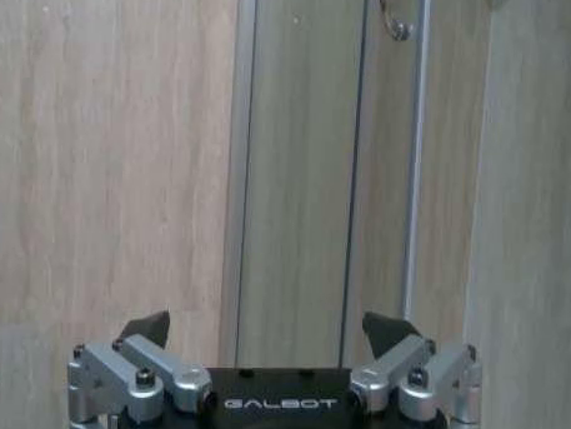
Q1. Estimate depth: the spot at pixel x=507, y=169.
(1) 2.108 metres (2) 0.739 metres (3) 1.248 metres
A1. 3

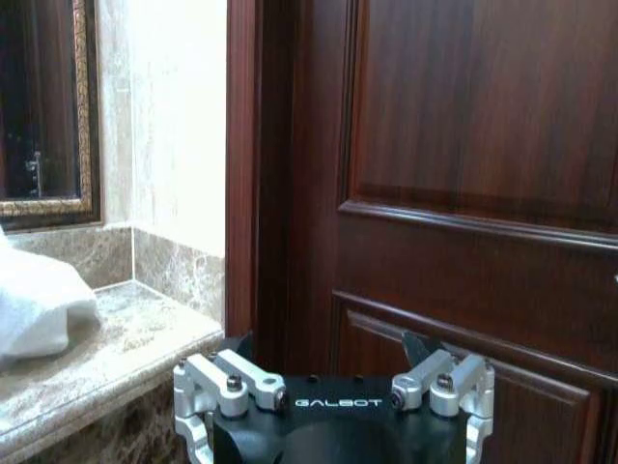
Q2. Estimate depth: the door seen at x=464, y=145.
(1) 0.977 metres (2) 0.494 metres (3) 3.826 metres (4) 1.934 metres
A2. 2

